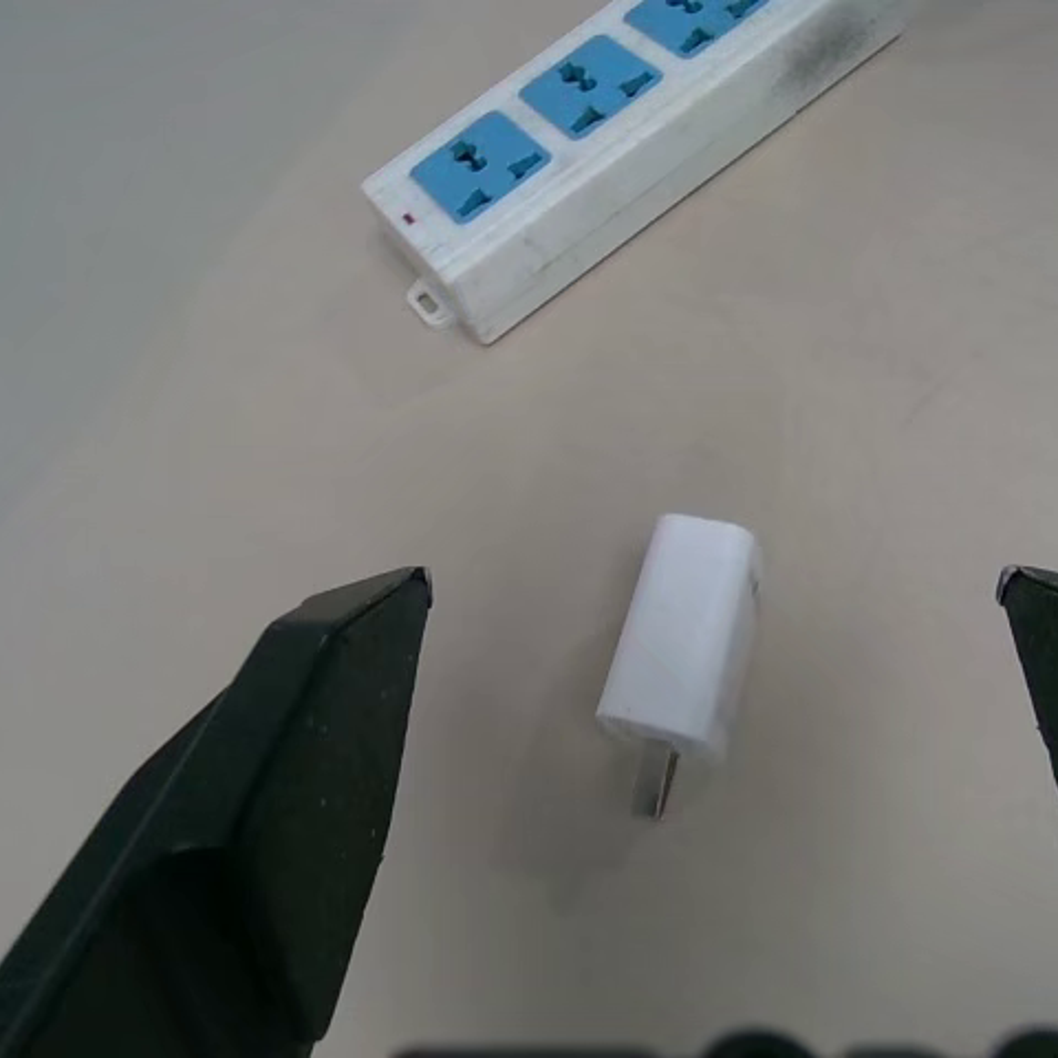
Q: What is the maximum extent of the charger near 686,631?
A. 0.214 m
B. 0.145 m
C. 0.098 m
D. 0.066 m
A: D
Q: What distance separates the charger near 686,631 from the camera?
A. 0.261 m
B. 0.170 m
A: B
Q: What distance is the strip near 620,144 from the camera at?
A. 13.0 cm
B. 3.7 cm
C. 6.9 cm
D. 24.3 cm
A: D
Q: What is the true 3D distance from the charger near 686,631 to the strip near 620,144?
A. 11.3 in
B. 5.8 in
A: B
